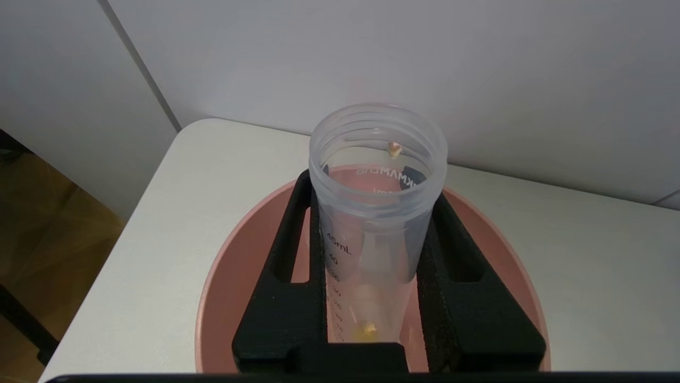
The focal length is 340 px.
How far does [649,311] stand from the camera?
0.227 meters

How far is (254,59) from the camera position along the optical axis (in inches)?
8.62

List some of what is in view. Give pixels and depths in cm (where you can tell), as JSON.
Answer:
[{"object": "bowl", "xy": [234, 277], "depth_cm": 16.9}, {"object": "clear plastic test tube", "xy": [374, 212]}]

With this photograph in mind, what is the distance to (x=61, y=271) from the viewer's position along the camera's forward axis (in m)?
0.964

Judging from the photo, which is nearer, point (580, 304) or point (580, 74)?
point (580, 74)

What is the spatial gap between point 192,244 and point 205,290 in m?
0.099

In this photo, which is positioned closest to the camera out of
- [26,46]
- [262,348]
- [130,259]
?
[262,348]

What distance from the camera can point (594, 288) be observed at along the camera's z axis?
23.3 cm

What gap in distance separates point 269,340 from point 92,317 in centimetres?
21.5

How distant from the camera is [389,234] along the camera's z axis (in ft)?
0.306

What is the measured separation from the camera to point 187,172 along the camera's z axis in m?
0.266

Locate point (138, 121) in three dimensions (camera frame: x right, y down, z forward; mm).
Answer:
(-193, -66, 331)

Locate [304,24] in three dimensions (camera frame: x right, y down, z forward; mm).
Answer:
(-18, -91, 189)

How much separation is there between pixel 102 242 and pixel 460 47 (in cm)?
115.1

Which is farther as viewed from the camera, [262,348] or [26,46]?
[26,46]

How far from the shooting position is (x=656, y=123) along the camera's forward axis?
0.202 metres

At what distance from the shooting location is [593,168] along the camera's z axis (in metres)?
0.248

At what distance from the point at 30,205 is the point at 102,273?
1.146 metres
